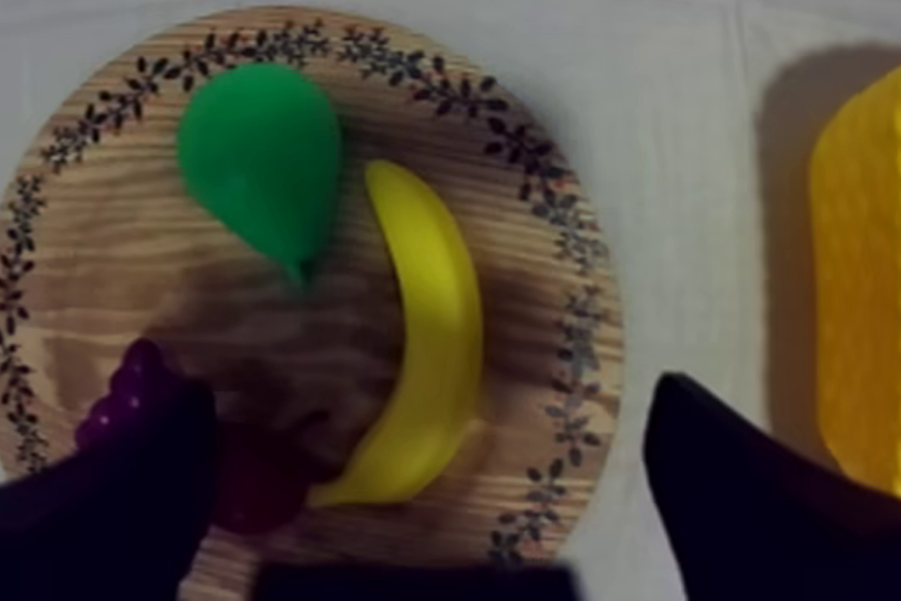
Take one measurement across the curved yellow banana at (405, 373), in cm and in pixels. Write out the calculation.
Physical size ≈ 12.5 cm
Endpoints: (383, 502), (437, 195)
Size in pixels = √((437 - 383)² + (502 - 195)²) = 312 px
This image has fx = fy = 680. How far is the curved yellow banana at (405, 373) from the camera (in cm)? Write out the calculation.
Depth = focal length × physical size / size in pixels = 680 × 12.5 / 312 = 27.2 cm
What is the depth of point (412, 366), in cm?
25.4
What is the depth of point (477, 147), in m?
0.278
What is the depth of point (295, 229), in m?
0.250
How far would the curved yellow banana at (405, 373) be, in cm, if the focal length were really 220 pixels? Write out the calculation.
Depth = focal length × physical size / size in pixels = 220 × 12.5 / 312 = 8.8 cm
